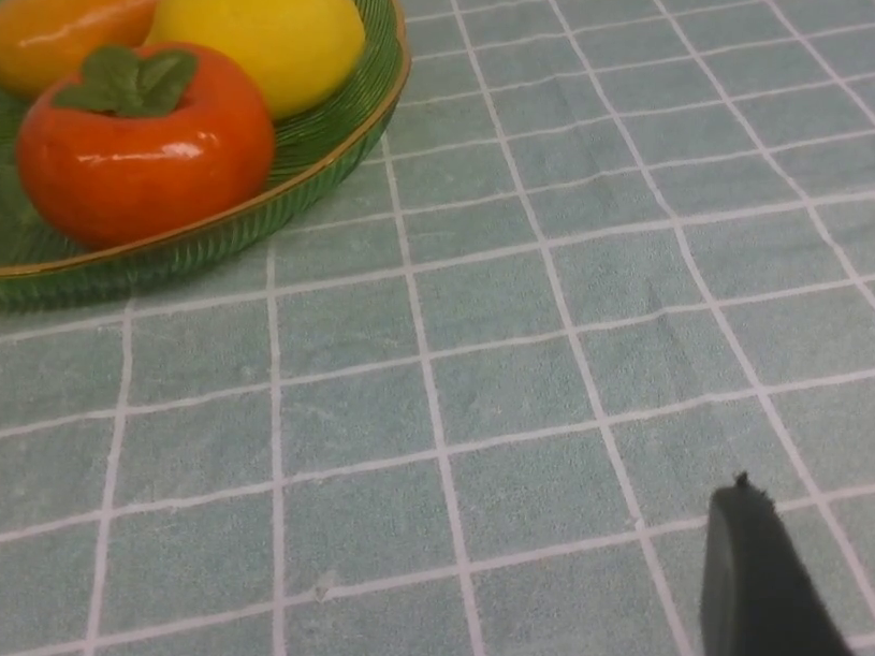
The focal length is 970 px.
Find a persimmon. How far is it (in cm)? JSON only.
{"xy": [146, 132], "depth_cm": 31.6}
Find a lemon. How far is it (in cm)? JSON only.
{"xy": [251, 6], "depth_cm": 37.4}
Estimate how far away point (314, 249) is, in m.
0.354
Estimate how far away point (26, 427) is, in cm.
30.3
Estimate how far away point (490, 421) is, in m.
0.287
